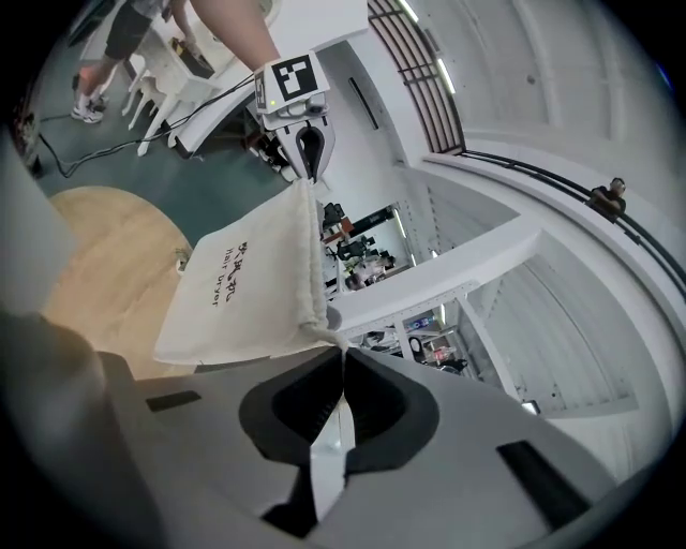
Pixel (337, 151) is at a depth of 3.27 meters.
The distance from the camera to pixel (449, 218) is 2.64 meters.
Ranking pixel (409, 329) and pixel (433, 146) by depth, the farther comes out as pixel (433, 146).
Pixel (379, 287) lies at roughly 1.12 meters from the camera.
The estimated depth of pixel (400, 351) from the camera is 1.37 meters.
